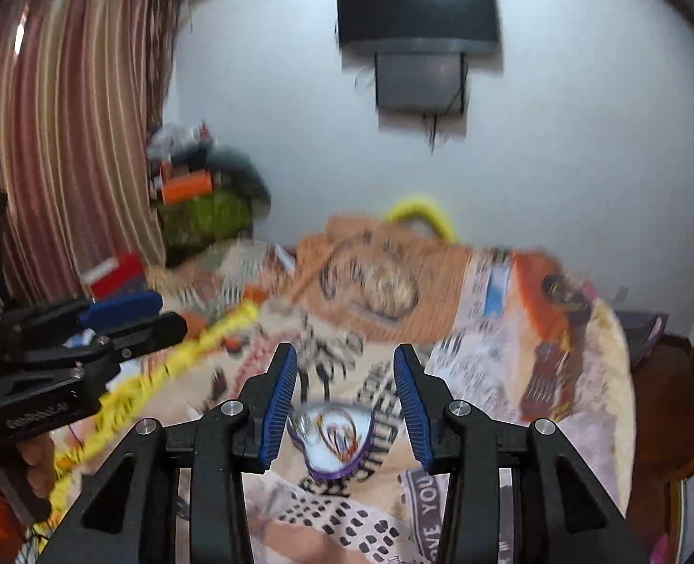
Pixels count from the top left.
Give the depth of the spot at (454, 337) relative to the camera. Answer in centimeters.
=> 45.0 cm
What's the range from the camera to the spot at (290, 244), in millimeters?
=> 1818 mm
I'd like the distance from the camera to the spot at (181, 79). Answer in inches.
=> 59.3 in
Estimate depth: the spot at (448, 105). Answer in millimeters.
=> 1028 mm
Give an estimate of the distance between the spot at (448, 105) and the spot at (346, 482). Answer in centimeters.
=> 130.1 cm
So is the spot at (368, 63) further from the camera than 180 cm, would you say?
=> no
